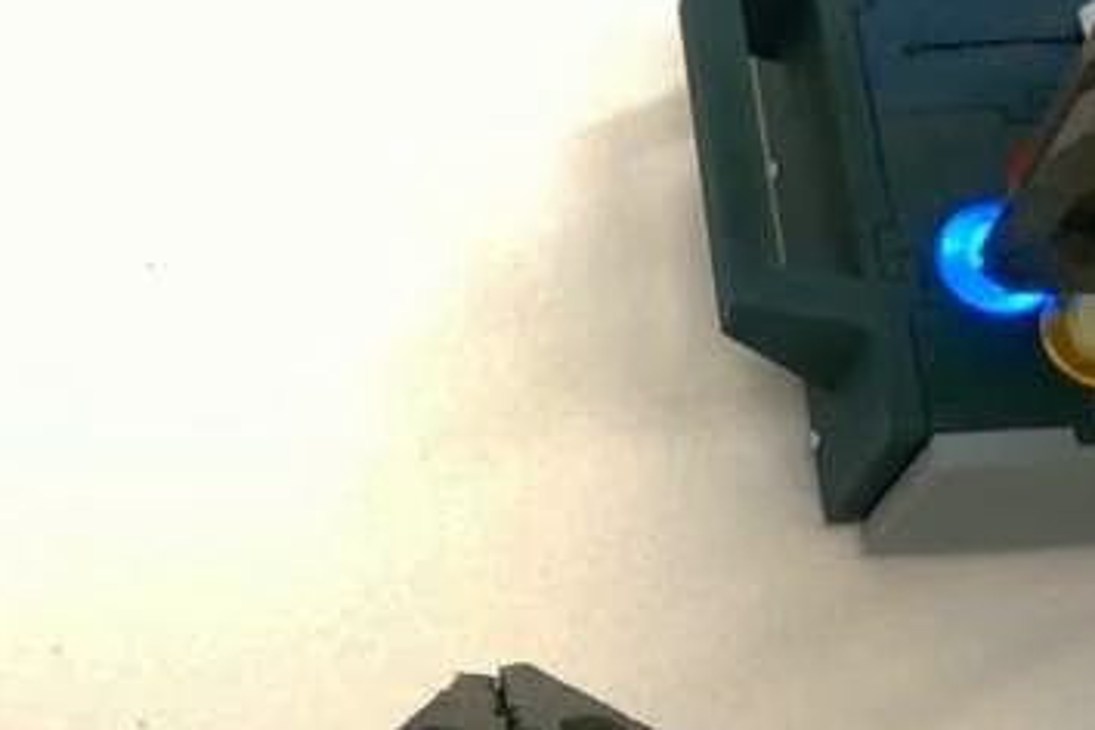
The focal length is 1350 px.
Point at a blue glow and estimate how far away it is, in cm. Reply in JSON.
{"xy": [975, 286], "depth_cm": 36.1}
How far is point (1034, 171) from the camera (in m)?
0.322
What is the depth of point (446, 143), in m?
0.490
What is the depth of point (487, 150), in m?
0.489
